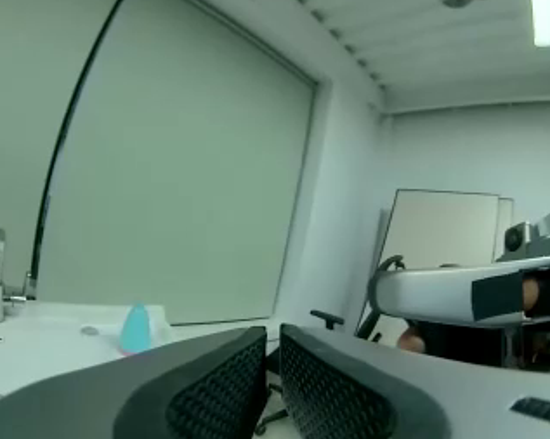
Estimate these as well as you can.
How far into the scene is the point at (490, 165), counting from the camera? A rough figure will do. -> roughly 2.1 meters
Which is at less depth: the point at (236, 40) or the point at (262, 299)? -> the point at (236, 40)
Along the viewing direction, how far away is the point at (139, 191)? A rough figure will do. -> roughly 1.5 meters
How far away from the viewer does the point at (221, 262) sit? A rough figure will do. -> roughly 1.9 meters
